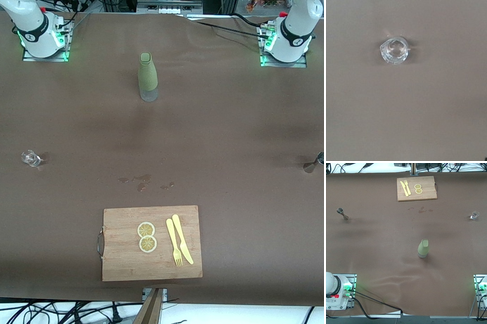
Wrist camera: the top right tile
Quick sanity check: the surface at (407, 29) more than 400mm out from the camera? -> Yep
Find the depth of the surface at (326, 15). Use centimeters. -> I'd say 55.2cm.
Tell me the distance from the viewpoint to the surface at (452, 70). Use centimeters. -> Close to 56.6cm.
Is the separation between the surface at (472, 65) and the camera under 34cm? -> Nope
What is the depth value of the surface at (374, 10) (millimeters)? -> 543mm from the camera.
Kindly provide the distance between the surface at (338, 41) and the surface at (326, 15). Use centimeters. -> roughly 5.7cm
